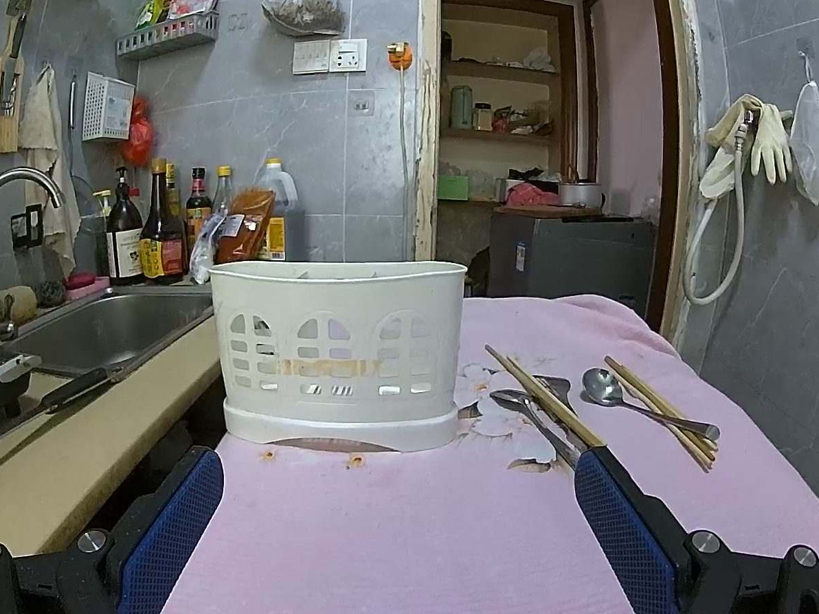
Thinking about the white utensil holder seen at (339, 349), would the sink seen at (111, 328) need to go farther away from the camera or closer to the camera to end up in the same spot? Closer.
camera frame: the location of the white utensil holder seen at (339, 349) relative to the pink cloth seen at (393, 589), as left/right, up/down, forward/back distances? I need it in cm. Left by 3.6 cm, then up by 11.5 cm, then forward by 9.7 cm.
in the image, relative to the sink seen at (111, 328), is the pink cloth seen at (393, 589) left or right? Right.
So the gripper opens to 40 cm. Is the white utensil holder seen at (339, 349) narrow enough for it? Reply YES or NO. YES.
